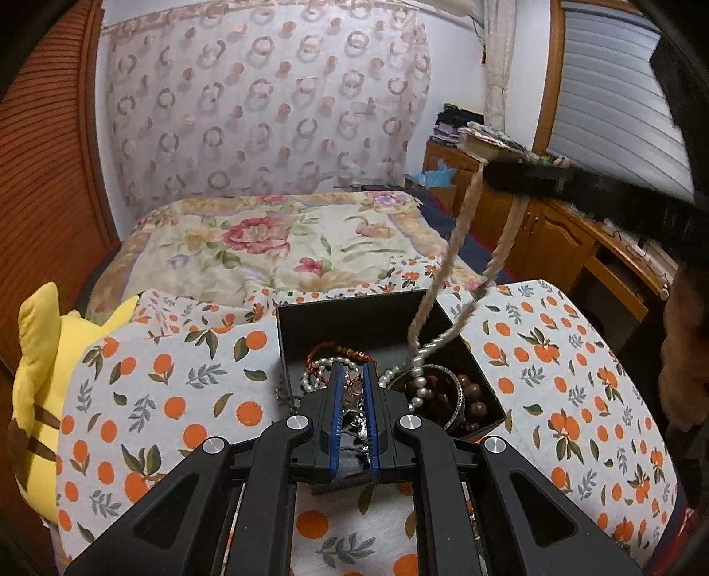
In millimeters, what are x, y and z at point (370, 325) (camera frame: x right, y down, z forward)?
(14, 20, 231)

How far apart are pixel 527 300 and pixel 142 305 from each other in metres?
0.662

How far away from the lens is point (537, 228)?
46.81 inches

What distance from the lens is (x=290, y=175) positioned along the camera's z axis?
1.786m

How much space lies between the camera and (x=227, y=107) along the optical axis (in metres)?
1.293

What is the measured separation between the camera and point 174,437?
157 mm

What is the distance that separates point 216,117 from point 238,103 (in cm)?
16.5

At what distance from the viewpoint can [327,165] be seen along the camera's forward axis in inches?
72.03

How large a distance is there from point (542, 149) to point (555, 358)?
190.5 cm

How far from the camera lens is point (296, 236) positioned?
94.1cm

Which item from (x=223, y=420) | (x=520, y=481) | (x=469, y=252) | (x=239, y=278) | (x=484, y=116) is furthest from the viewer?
(x=484, y=116)

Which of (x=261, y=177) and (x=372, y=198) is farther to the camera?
(x=261, y=177)

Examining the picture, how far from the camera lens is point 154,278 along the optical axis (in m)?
0.647

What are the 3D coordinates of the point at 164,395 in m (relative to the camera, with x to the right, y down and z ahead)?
(-0.161, 0.080, 0.181)

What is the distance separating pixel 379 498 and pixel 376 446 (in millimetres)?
117

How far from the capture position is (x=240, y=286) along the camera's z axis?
696 millimetres

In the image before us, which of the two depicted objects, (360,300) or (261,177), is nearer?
(360,300)

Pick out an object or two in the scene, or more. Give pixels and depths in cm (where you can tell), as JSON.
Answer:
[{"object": "orange-print cloth", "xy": [177, 377], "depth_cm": 19.7}, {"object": "black box", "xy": [354, 310], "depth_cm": 21.6}, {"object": "pearl necklace", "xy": [437, 290]}]
